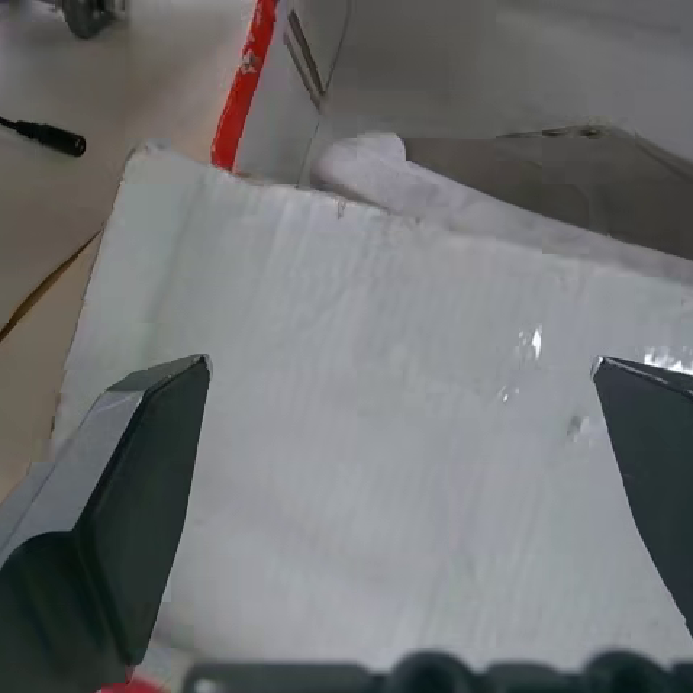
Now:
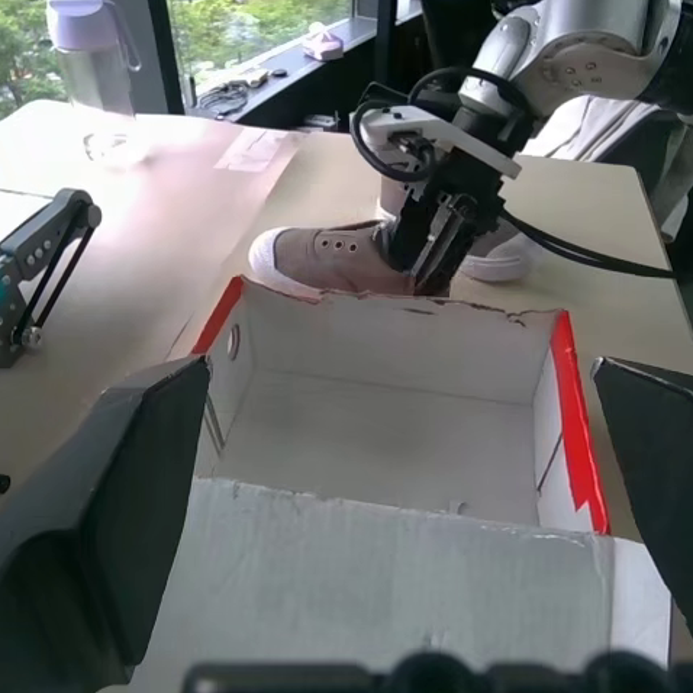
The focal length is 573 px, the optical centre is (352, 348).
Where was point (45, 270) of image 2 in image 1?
out of view
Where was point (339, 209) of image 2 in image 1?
out of view
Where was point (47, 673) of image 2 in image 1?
on the gripper
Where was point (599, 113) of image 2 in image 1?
out of view
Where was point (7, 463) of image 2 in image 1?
[83, 128]
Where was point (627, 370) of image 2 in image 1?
on the gripper
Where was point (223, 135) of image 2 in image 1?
out of view
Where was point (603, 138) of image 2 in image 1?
out of view
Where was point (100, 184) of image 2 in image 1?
out of view
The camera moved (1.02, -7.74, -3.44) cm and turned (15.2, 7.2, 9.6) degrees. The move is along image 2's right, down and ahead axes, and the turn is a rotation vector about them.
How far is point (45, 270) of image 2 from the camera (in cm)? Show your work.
Same point in image 1: out of view, so can't triangulate
Depth ≈ 41.6 cm
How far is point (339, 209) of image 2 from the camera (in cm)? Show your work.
Same point in image 1: out of view, so can't triangulate
Depth ≈ 55.3 cm
